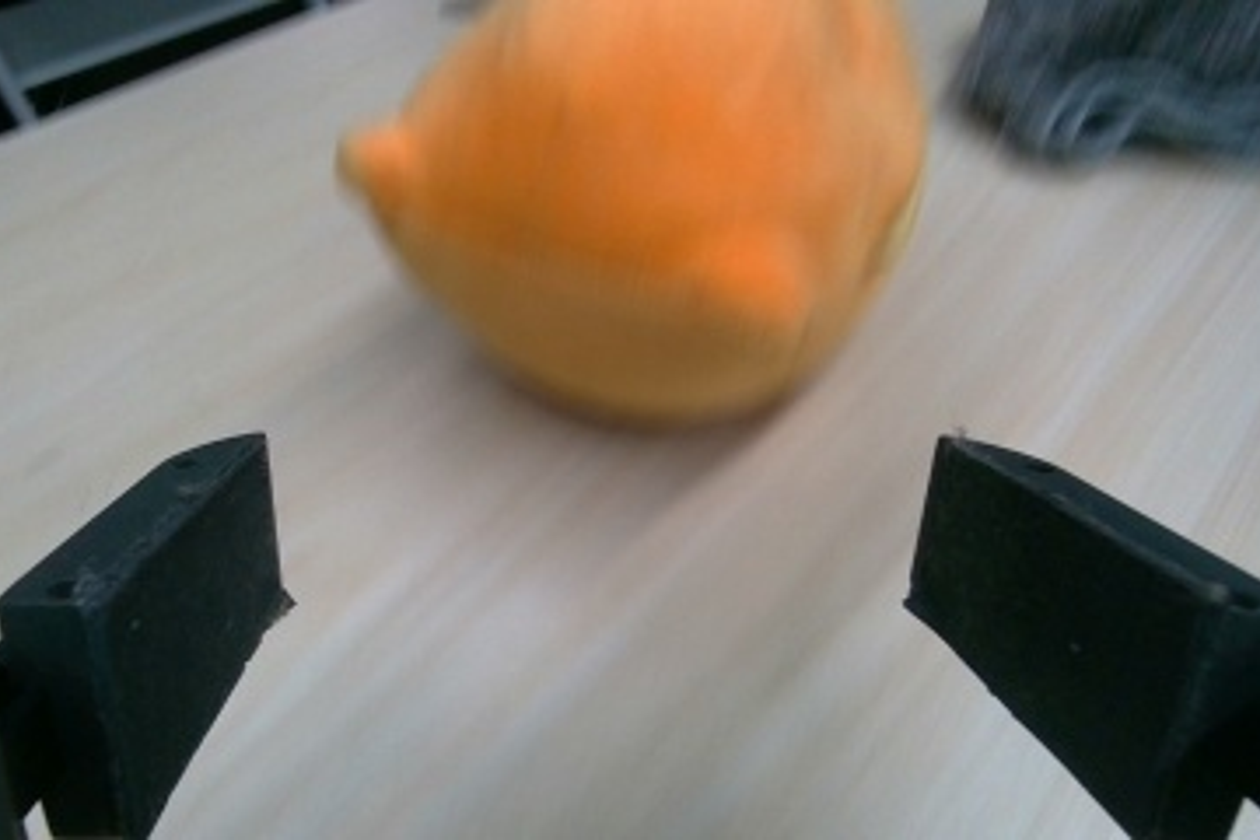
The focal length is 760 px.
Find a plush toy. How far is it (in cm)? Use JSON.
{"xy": [635, 180], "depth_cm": 14.2}
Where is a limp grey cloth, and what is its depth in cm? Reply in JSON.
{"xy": [1097, 78], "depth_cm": 26.9}
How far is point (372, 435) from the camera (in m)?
0.216
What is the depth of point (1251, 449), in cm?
18.2
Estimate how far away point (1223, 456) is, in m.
0.182
